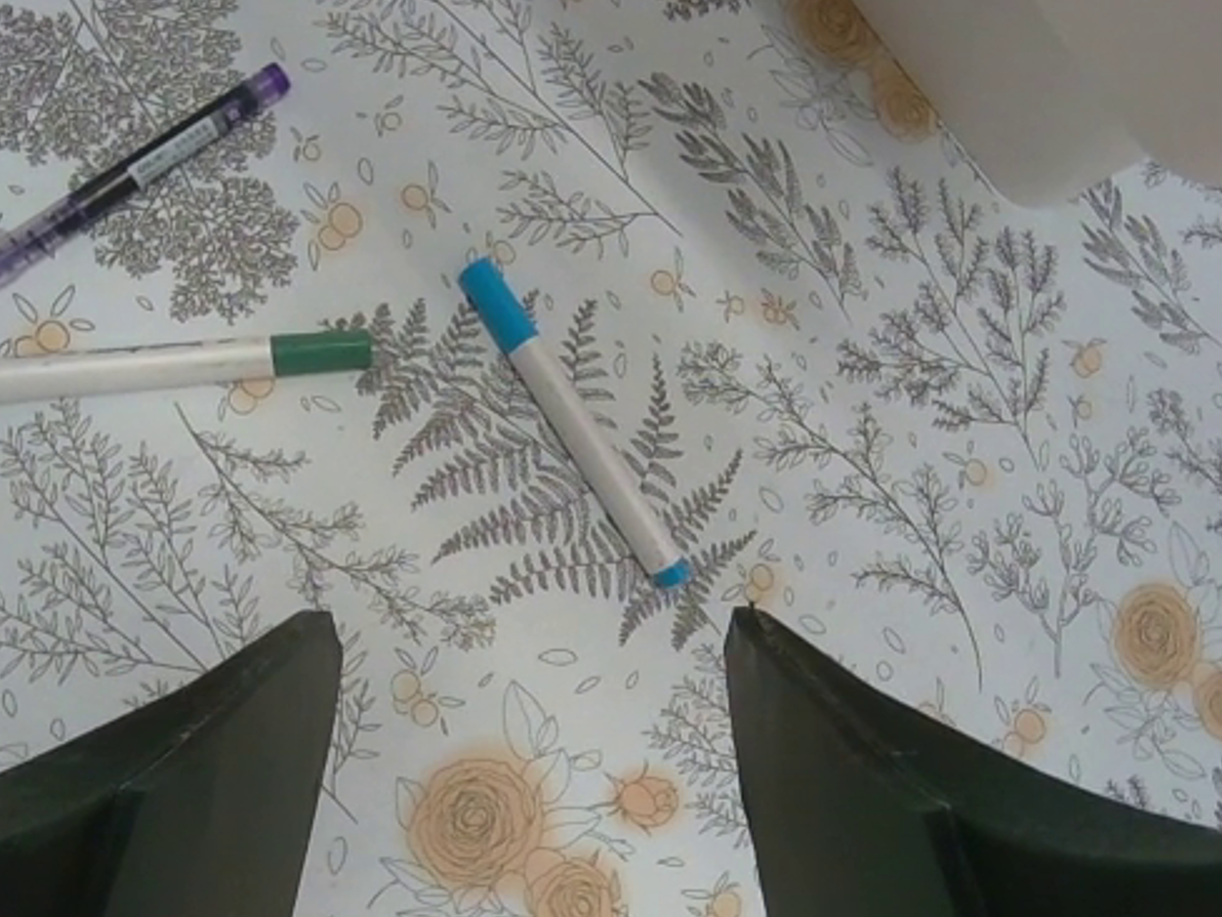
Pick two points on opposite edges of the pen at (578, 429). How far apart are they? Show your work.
True size ≈ 12.3 cm
Endpoints: (470, 265), (679, 583)
Size in the image = √((679 − 470)² + (583 − 265)²) = 381 px
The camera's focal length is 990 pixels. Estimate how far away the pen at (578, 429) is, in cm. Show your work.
Depth = focal length × true size / size in the image = 990 × 12.3 / 381 = 32.0 cm
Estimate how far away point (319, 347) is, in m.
0.302
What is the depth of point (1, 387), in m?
0.282
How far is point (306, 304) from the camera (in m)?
0.311
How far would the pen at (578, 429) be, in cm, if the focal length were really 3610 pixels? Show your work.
Depth = focal length × true size / size in the image = 3610 × 12.3 / 381 = 116.5 cm
